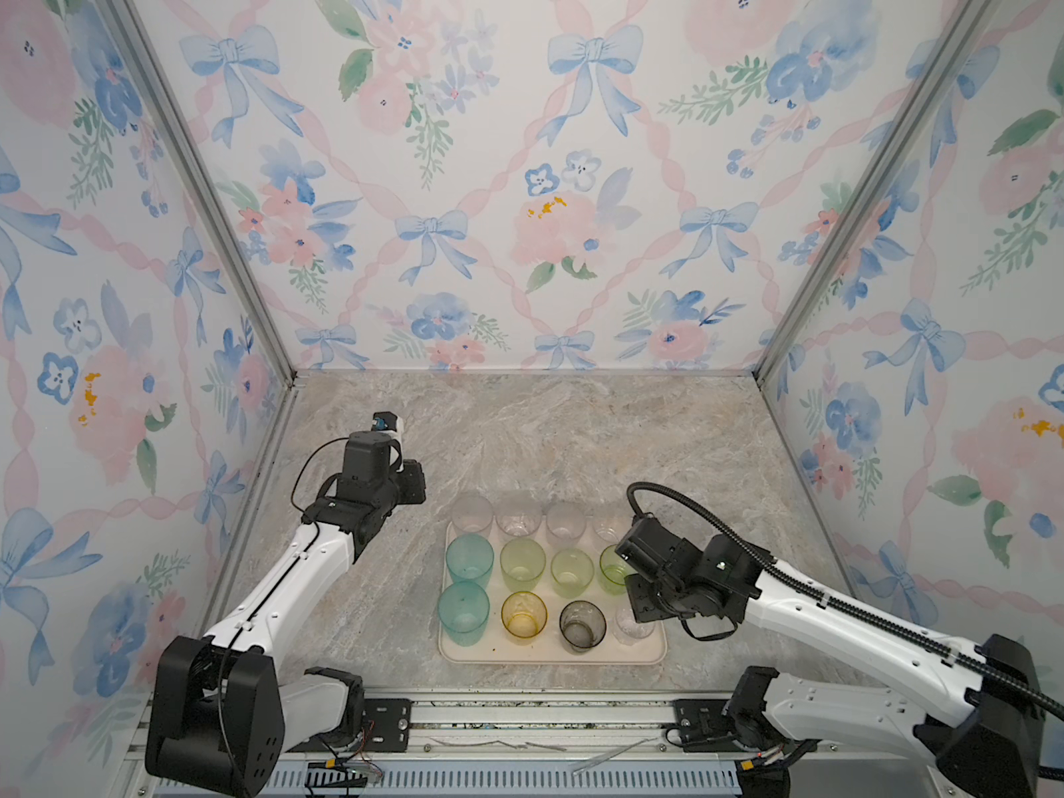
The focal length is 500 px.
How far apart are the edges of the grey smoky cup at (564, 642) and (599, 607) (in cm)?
10.1
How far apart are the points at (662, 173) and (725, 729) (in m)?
0.941
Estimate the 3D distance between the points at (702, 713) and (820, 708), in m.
0.226
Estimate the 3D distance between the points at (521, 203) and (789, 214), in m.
0.528
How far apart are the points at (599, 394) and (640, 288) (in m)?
0.261
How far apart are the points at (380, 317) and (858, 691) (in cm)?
105.6
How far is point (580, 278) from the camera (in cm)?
109.7
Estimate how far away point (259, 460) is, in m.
1.135
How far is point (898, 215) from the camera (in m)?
0.873
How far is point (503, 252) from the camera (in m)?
1.046
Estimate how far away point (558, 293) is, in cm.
111.5
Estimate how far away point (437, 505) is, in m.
1.009
